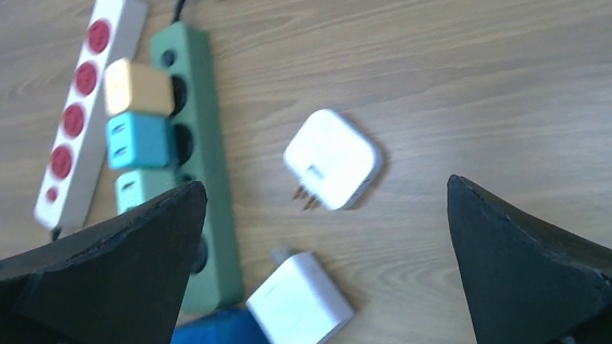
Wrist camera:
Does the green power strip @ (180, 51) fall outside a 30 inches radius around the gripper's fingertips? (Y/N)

N

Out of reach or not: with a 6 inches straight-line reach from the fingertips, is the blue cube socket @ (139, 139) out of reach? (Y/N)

Y

